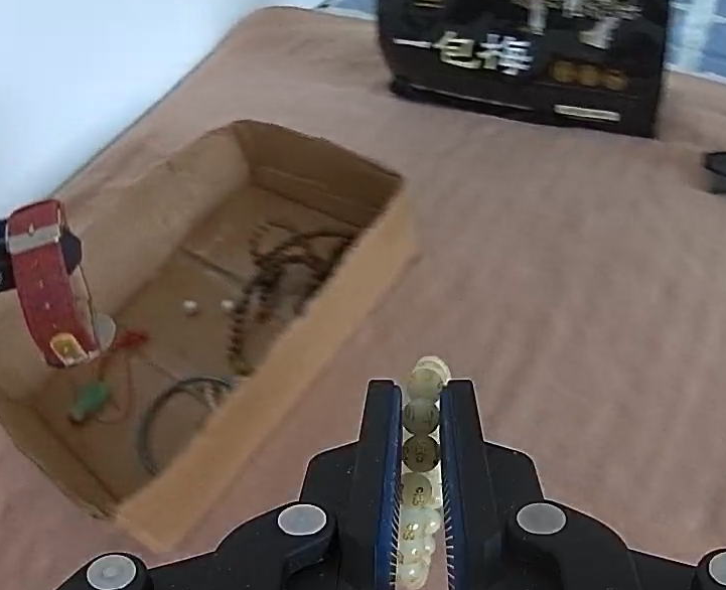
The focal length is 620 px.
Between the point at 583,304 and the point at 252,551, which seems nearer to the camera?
the point at 252,551

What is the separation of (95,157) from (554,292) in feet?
1.493

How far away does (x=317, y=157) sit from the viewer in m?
0.408

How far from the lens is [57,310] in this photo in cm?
17.9

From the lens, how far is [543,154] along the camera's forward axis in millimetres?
444

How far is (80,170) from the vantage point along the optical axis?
0.560 m

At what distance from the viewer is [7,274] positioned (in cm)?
19.1

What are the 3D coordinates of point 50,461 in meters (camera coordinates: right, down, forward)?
(-0.171, 0.093, 0.301)

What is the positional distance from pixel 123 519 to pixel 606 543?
0.812 ft

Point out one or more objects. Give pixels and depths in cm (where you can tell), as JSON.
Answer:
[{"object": "red watch strap", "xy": [47, 291], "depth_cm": 17.8}, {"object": "cardboard box", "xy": [331, 312], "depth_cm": 33.6}, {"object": "pale bead bracelet", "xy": [423, 374]}]

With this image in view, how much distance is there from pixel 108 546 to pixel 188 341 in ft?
0.460

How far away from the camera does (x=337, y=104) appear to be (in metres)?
0.535

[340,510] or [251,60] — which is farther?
[251,60]

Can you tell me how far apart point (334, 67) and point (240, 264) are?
0.259 m

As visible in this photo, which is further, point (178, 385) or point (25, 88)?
point (25, 88)

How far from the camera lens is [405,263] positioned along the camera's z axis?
392mm

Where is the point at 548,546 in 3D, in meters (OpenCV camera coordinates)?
(0.022, 0.031, 0.070)

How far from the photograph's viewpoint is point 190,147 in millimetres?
425
